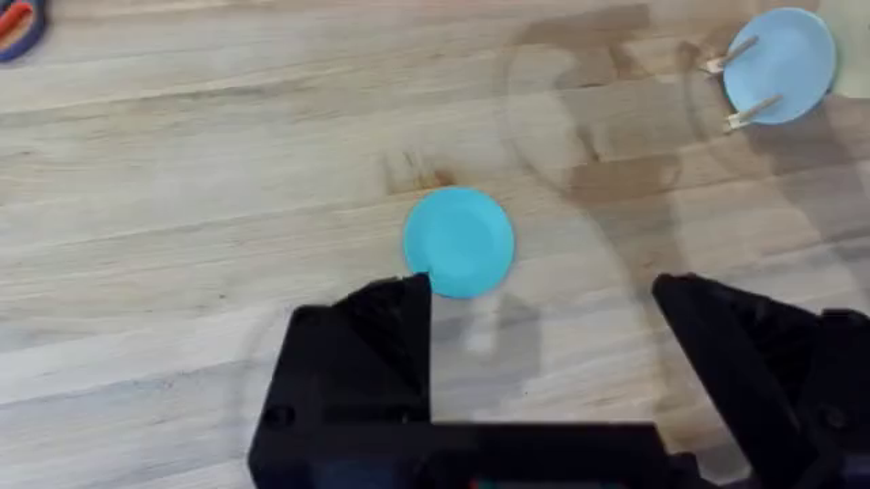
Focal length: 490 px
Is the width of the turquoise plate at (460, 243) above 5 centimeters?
yes

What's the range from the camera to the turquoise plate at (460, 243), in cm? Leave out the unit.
51.2

